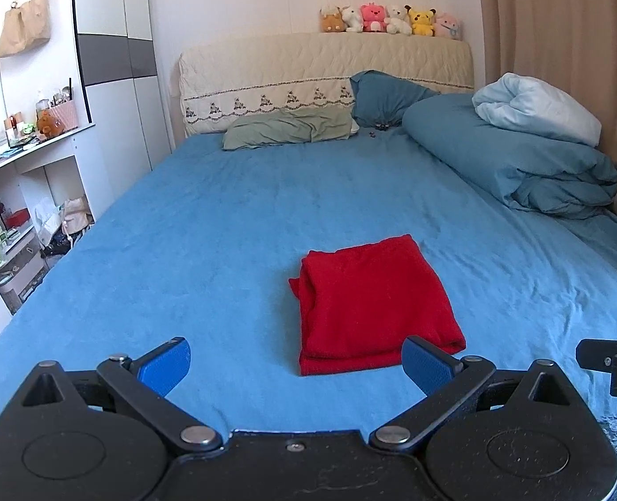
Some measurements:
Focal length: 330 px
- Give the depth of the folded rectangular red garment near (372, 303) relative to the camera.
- 47.2 cm
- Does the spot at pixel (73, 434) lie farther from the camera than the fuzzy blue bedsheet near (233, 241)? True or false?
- false
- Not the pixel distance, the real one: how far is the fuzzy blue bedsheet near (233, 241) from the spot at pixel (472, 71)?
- 191.9 cm
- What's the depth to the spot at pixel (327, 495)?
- 4.4 cm
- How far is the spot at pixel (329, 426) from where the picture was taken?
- 31.7 cm
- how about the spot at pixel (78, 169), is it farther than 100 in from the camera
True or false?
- false
